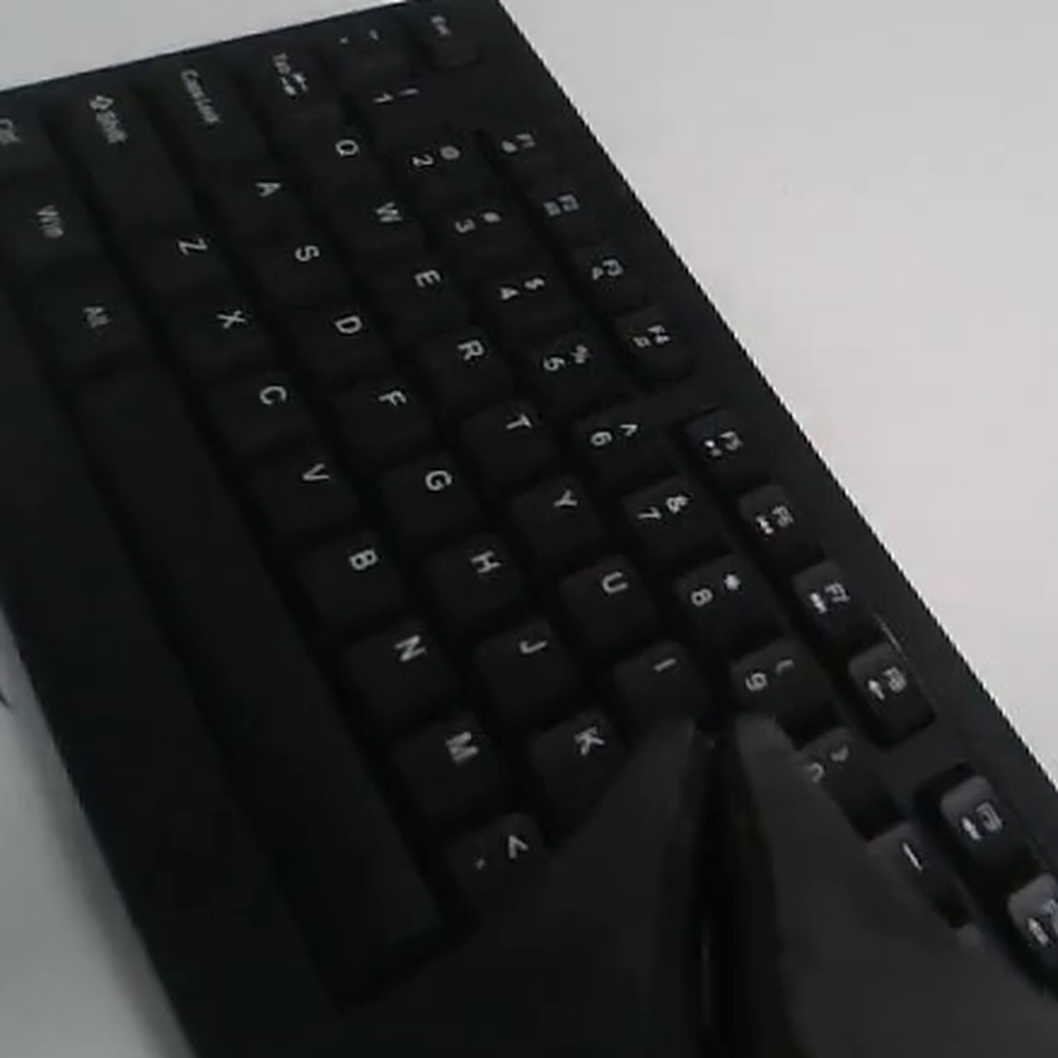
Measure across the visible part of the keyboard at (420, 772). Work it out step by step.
Real size ≈ 14.7 cm
Opposite edges: (153, 961), (832, 481)
Size in pixels = √((832 - 153)² + (961 - 481)²) = 832 px
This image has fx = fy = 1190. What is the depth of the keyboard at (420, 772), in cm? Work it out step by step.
Depth = focal length × real size / size in pixels = 1190 × 14.7 / 832 = 21.0 cm
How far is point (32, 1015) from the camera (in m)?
0.18
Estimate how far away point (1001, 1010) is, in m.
0.07
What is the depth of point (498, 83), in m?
0.28
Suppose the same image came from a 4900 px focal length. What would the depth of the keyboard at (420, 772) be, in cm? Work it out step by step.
Depth = focal length × real size / size in pixels = 4900 × 14.7 / 832 = 86.6 cm
